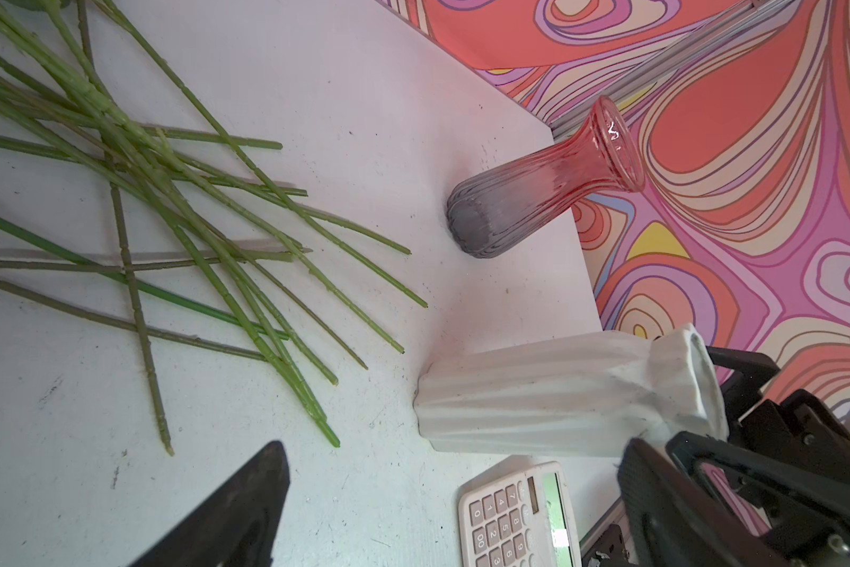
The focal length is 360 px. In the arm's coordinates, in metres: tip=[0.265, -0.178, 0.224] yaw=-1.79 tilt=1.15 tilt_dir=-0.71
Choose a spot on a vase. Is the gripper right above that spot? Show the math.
Vase: pixel (506, 202)
Where the gripper would land: (206, 460)
Gap right in the picture: about 0.212 m
Gap up in the picture: about 0.245 m
Picture right, in the arm's axes = (cos(yaw), sin(yaw)) = (cos(-1.79), sin(-1.79)) = (-0.217, -0.976)
Picture up, in the arm's axes = (-sin(yaw), cos(yaw)) = (0.976, -0.217)
Move = gap right * picture right + gap up * picture up = 0.212 * (-0.217, -0.976) + 0.245 * (0.976, -0.217) = (0.193, -0.260) m
Target = tip + move = (0.265, -0.178) + (0.193, -0.260) = (0.458, -0.438) m
Length of the move = sqrt(0.193^2 + (-0.260)^2) = 0.324 m
Lined up (within 0.02 m)? 0.324 >= 0.02, so no
